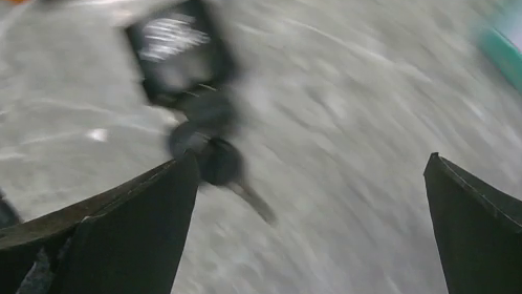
1. depth of the key seen at (222, 161)
Use a full sentence.
From the look of it, the key seen at (222, 161) is 25.1 cm from the camera.
2. how far left-right is the key seen at (222, 161) relative to the hand
Use a full sentence.
The lateral shift required before the jaws line up with the key seen at (222, 161) is 5.7 cm to the left.
